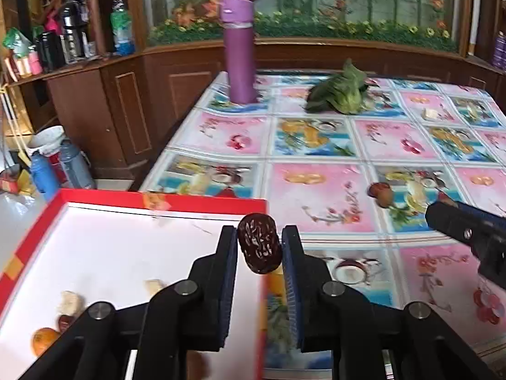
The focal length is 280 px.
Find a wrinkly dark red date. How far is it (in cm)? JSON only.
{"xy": [259, 244], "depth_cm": 11.8}
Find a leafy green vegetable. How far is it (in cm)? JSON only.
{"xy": [341, 93], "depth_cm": 49.8}
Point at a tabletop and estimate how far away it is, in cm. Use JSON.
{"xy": [357, 141], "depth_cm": 44.1}
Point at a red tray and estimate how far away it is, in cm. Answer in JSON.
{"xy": [31, 243], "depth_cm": 23.0}
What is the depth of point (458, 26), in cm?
114.3
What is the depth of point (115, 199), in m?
0.295
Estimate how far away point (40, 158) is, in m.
1.242
